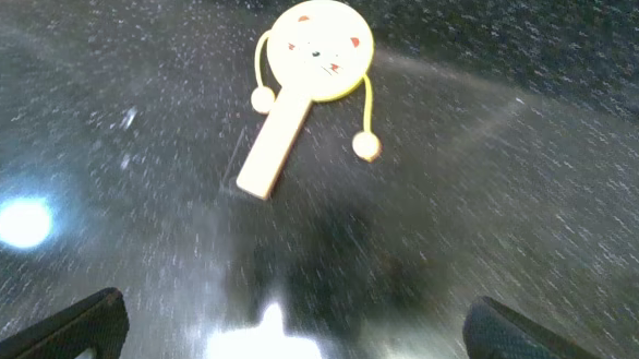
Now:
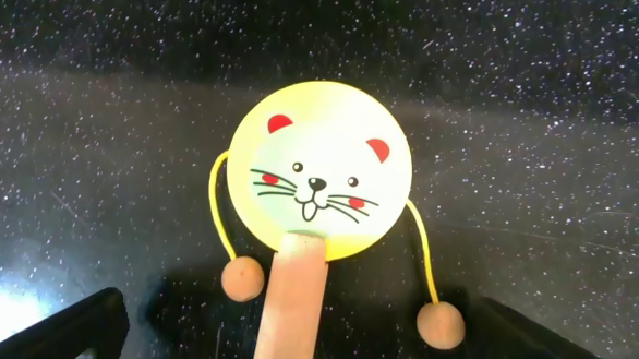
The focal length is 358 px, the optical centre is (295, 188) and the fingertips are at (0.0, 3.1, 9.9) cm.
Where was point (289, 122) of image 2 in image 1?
[309, 18]
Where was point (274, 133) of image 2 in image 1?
[299, 22]
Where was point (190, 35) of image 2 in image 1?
out of view
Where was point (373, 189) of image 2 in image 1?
[345, 61]
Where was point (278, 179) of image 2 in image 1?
[296, 48]
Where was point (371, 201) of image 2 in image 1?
[341, 67]
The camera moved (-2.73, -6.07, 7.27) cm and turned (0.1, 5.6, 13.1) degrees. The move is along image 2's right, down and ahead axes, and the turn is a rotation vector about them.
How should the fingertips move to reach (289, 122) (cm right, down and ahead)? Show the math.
Match in image 1: (309, 18)
Lens distortion: small
Without the rotation = (309, 18) rotated by (-0.1, -5.6, -13.1) degrees = (235, 23)
Shift in y = 23 - 122 = -99 px
Pixels from centre = 23 - 188 = -165 px
Depth = (focal length * move down - pixels from centre * move ahead) / shift = (358 * (-6.07) - (-165) * 7.27) / (-99) = (-2173.06 - (-1199.55)) / (-99) = -973.51 / (-99) = 9.8 cm
Right of the camera = (x - centre x) * depth / focal length = (289 - 295) * 9.8 / 358 = -0.2 cm
Down from the camera = (y - centre y) * depth / focal length = (122 - 188) * 9.8 / 358 = -1.8 cm
Offset = (right, down, depth) - fingertips = (-0.2, -1.8, 9.8) - (0.0, 3.1, 9.9) = (-0.2, -4.9, -0.1) cm
Between the fingers? no
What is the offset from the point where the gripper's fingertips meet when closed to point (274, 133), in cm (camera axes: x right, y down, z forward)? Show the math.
Match in image 1: (299, 22)
Lens distortion: small
Without the rotation = (299, 22) rotated by (-0.1, -5.6, -13.1) degrees = (226, 29)
Shift in y = 29 - 133 = -104 px
Pixels from centre = 29 - 188 = -159 px
Depth = (focal length * move down - pixels from centre * move ahead) / shift = (358 * (-6.07) - (-159) * 7.27) / (-104) = (-2173.06 - (-1155.93)) / (-104) = -1017.13 / (-104) = 9.8 cm
Right of the camera = (x - centre x) * depth / focal length = (274 - 295) * 9.8 / 358 = -0.6 cm
Down from the camera = (y - centre y) * depth / focal length = (133 - 188) * 9.8 / 358 = -1.5 cm
Offset = (right, down, depth) - fingertips = (-0.6, -1.5, 9.8) - (0.0, 3.1, 9.9) = (-0.6, -4.6, -0.1) cm
Between the fingers? no
